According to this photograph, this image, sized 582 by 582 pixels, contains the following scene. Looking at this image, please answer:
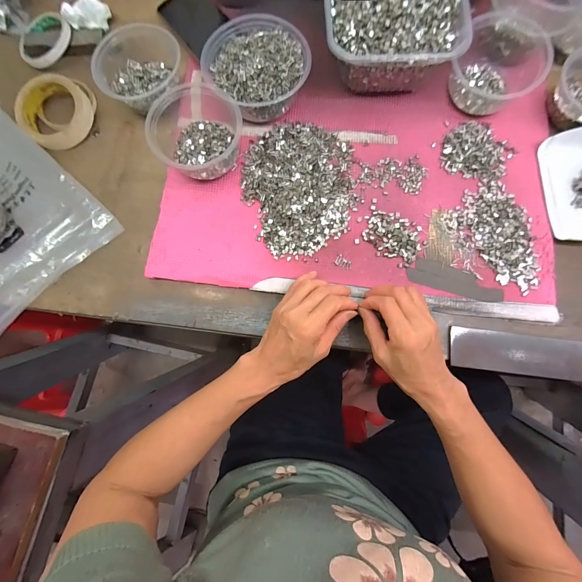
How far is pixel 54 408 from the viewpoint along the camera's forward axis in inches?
38.05

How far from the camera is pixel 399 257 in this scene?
1.266ft

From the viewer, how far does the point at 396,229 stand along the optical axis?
38.9 cm

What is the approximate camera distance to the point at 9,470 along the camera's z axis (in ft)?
1.30

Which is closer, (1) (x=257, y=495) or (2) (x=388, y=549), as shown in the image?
(2) (x=388, y=549)

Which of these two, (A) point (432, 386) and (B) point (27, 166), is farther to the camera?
(B) point (27, 166)

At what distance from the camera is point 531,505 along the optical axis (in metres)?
0.29

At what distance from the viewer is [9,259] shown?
416mm

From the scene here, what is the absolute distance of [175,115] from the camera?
1.423 feet

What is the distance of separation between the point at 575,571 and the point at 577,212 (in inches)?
15.70

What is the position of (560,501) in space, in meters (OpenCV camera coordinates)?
(0.421, 0.328, 0.455)

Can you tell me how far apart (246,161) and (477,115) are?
329mm

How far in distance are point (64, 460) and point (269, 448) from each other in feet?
0.99

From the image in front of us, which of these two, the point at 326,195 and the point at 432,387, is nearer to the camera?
the point at 432,387

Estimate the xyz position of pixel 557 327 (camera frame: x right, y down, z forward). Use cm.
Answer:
(34.3, 4.7, 37.6)

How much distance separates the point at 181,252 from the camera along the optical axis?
398mm

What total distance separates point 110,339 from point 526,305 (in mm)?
1001

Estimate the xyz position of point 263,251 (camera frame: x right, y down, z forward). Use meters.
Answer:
(-0.036, -0.053, 0.396)

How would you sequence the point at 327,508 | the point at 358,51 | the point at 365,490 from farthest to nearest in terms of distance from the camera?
the point at 365,490
the point at 358,51
the point at 327,508

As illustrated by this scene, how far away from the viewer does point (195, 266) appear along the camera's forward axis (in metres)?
0.40

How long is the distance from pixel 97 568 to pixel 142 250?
33.0 centimetres

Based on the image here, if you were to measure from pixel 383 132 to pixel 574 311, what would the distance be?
34.5 cm

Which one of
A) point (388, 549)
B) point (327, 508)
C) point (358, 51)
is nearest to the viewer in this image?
point (388, 549)
